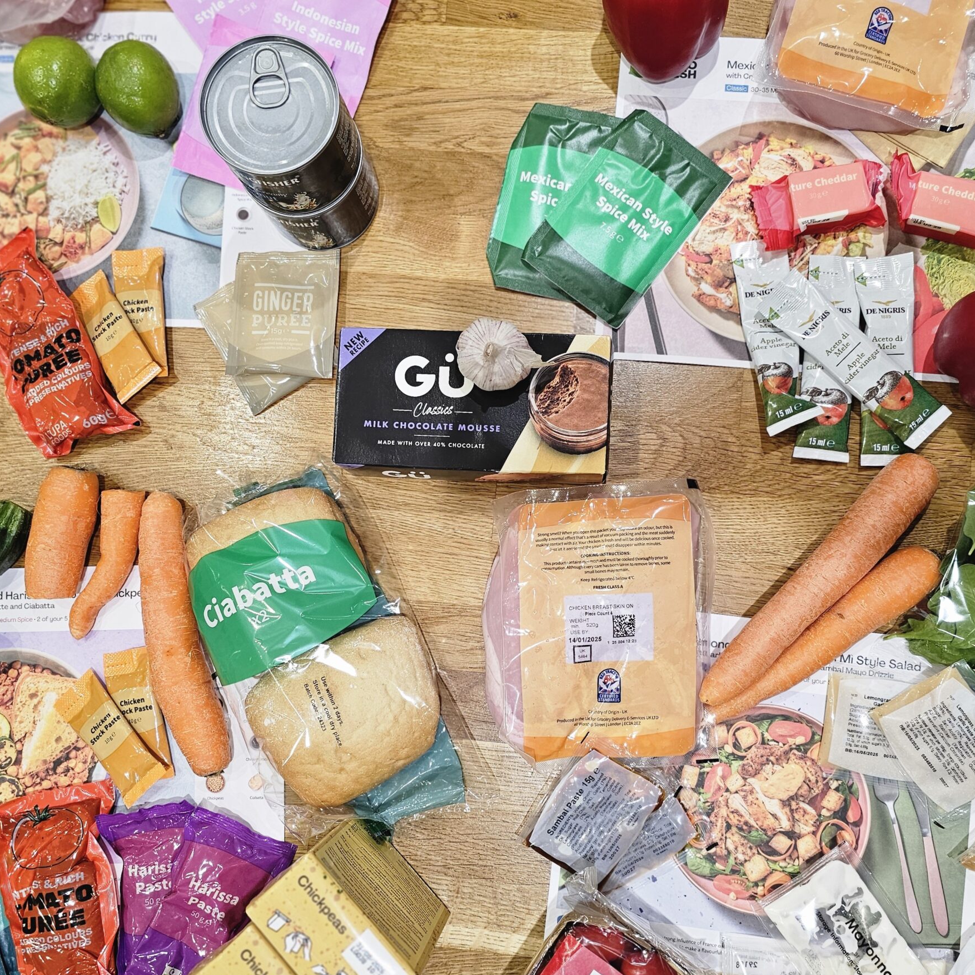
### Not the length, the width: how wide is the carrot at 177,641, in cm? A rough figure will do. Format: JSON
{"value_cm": 3}

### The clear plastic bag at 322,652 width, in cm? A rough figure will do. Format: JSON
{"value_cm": 12}

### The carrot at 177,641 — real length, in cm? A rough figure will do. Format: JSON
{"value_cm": 19}

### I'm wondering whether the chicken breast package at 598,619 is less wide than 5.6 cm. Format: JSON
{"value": false}

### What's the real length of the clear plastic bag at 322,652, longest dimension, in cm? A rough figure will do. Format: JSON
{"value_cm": 22}

